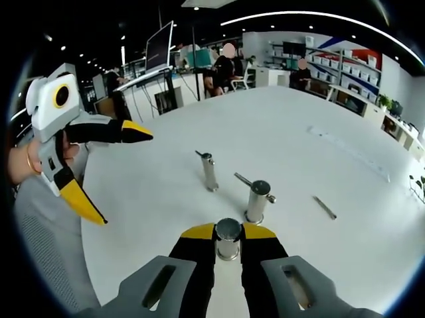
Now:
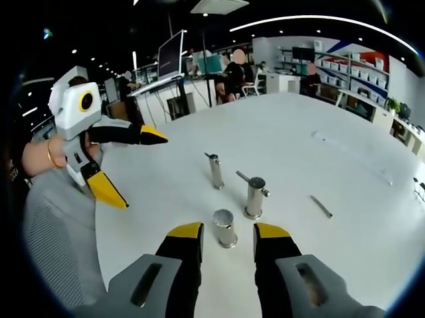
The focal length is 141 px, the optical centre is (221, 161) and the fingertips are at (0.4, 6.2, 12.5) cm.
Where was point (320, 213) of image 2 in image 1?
[324, 215]
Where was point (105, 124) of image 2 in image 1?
[84, 121]
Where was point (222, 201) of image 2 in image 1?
[217, 205]
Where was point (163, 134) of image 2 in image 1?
[147, 130]
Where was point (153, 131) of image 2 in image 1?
[135, 127]
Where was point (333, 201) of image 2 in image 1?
[334, 200]
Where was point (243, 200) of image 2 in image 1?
[242, 204]
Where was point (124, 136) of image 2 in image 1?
[105, 134]
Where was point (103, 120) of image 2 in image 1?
[82, 117]
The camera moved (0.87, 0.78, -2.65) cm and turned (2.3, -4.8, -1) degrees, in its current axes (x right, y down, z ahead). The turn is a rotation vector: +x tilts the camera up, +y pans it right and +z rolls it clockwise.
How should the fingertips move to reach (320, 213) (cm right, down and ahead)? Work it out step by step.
In image 1: (324, 215)
Lens distortion: too large to triangulate
Depth ≈ 16.8 cm
Right of the camera ≈ 15.5 cm
Down from the camera ≈ 8.0 cm
Offset = (right, down, depth) − fingertips = (15.5, 8.0, 16.8) − (0.4, 6.2, 12.5) = (15.1, 1.8, 4.3) cm
Between the fingers? no
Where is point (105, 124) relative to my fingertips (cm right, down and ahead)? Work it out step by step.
In image 1: (84, 121)
Lens distortion: too large to triangulate
Depth ≈ 15.9 cm
Right of the camera ≈ -17.9 cm
Down from the camera ≈ -5.7 cm
Offset = (right, down, depth) − fingertips = (-17.9, -5.7, 15.9) − (0.4, 6.2, 12.5) = (-18.3, -11.9, 3.4) cm
Between the fingers? no
